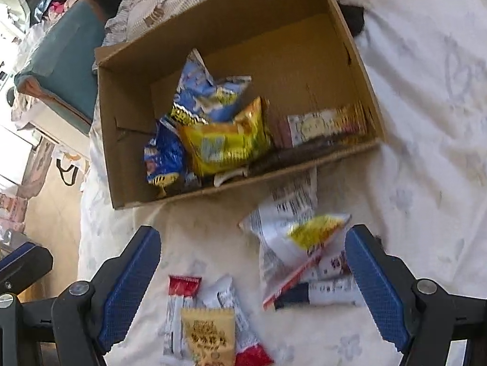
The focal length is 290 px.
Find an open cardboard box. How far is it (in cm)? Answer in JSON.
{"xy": [109, 132], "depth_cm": 31.3}
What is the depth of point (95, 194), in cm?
46.9
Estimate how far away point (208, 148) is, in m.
0.254
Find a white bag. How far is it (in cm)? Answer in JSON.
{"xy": [291, 230], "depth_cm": 21.2}
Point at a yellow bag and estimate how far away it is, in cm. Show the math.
Location: (227, 141)
Edges: (221, 123), (238, 168)
Size in pixels = √((238 − 221)² + (168 − 123)²) = 48 px
Actual size ≈ 4.4 cm
Distance from the camera = focal length × actual size / size in pixels = 290 × 4.4 / 48 = 26.6 cm
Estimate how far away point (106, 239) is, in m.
0.393
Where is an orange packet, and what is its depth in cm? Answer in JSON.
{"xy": [213, 352], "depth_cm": 21.5}
